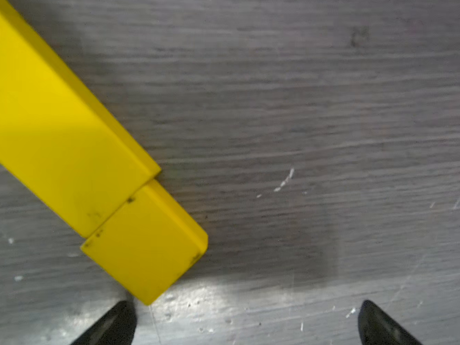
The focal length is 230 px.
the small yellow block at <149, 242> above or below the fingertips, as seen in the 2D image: Above.
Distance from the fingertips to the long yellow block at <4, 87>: 107 mm.
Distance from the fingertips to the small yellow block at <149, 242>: 50 mm.
